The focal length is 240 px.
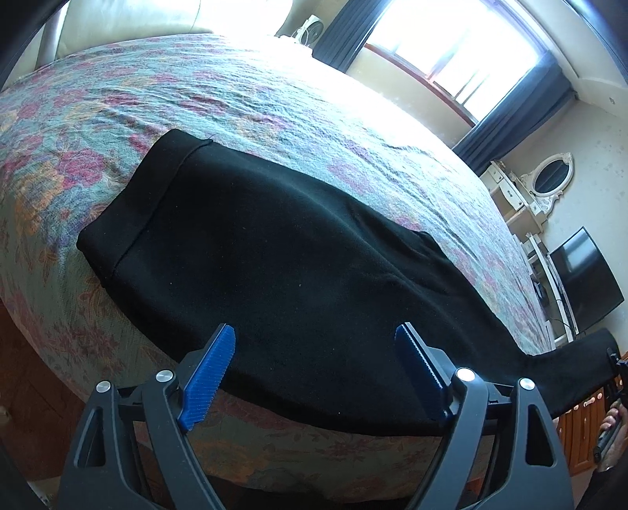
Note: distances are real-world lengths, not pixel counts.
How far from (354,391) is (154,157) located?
0.21 meters

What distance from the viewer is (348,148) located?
37.4cm

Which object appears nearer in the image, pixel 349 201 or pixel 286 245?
pixel 286 245

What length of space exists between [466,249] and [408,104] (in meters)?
2.79

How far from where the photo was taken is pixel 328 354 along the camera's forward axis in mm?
140

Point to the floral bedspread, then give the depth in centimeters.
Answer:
(274, 97), 37.2 centimeters

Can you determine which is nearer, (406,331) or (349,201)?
(406,331)

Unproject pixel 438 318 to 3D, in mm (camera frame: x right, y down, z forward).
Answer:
(122, 56, 210)

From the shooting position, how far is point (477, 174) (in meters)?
2.42

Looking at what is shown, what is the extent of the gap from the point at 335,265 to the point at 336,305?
0.097 ft

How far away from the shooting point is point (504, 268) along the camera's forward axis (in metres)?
0.52

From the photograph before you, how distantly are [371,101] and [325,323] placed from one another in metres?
1.01

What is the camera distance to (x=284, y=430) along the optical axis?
0.371 feet

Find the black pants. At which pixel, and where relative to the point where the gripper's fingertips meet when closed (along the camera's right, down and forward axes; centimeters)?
(267, 255), offset (-3.0, -3.9, 1.9)

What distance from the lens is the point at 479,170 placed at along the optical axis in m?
2.37

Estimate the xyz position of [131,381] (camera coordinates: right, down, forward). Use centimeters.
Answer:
(-9.8, 6.4, 8.9)

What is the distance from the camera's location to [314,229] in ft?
0.57

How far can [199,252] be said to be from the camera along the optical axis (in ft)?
0.44

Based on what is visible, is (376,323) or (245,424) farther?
(376,323)
